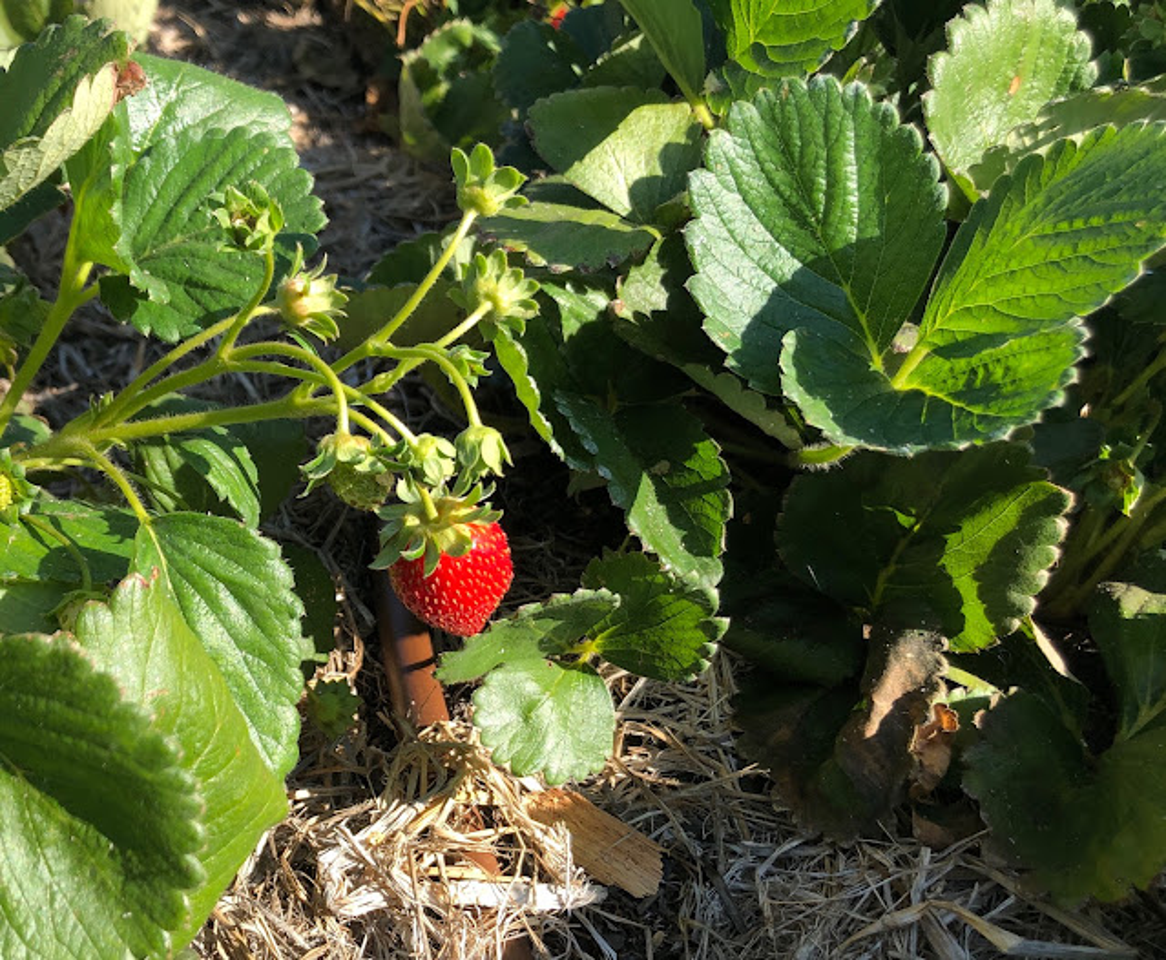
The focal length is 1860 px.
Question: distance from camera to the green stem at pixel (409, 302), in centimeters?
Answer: 38.0cm

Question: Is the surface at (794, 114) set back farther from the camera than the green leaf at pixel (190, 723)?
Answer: yes

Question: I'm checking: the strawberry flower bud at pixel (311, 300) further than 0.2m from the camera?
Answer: yes

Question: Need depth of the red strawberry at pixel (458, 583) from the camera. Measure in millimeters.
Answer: 413mm

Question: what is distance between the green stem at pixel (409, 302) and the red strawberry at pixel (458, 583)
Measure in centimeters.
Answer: 6.8cm

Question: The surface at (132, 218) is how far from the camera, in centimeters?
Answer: 42.3cm

